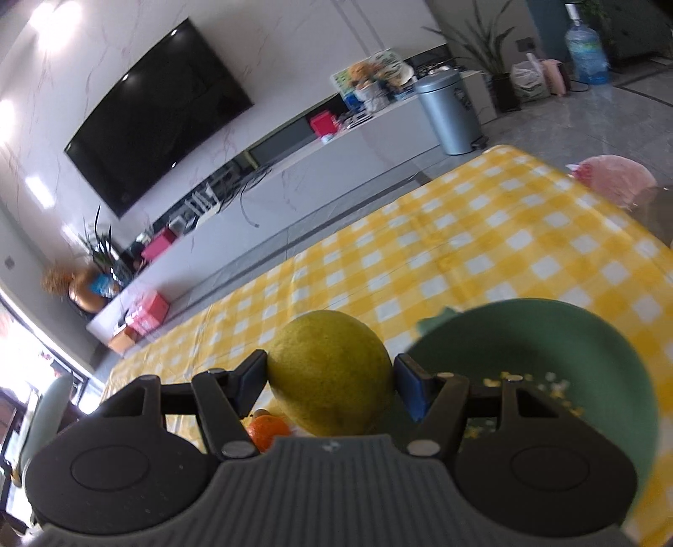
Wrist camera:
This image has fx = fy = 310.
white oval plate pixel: no white oval plate visible
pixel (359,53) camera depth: 1441 mm
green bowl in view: yes
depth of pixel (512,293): 290 mm
